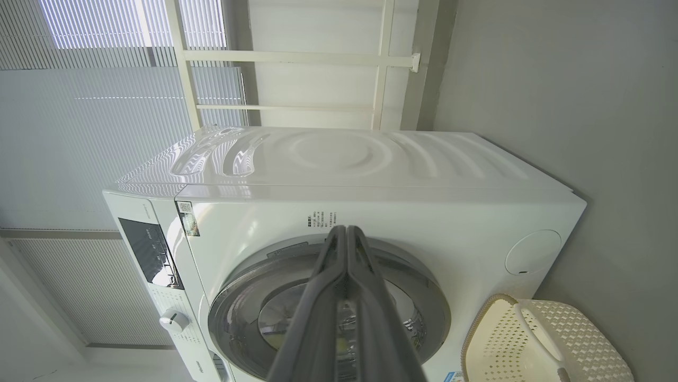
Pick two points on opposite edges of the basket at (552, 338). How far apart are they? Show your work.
Actual size ≈ 22.2 cm
Edges: (466, 338), (605, 338)
Apparent size = 605 − 466 = 139 px
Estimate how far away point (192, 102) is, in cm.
90.5
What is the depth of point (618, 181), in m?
0.365
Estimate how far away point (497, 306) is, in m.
0.466
